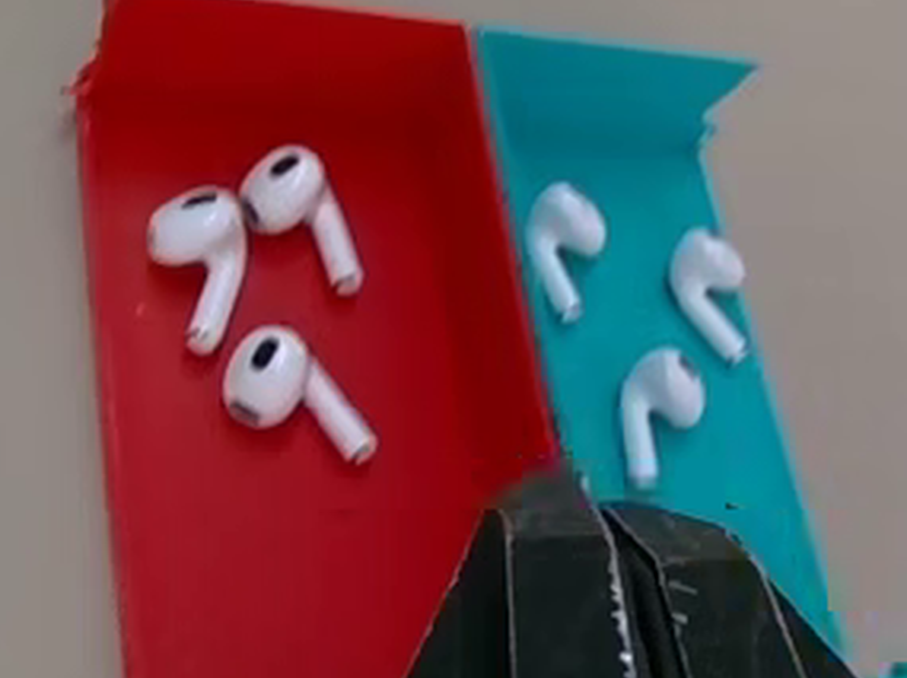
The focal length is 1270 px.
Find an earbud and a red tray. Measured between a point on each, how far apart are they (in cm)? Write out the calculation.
Earbud: pixel (272, 377), depth ≈ 23.4 cm
Red tray: pixel (284, 571), depth ≈ 23.1 cm
Offset across the image ≈ 3.6 cm
Depth offset = 23.4 - 23.1 = 0.3 cm
Total distance = √(offset across the image² + depth offset²) = √(3.6² + 0.3²) = 3.6 cm
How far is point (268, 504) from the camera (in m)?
0.23
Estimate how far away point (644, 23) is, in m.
0.34
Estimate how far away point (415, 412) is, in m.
0.26
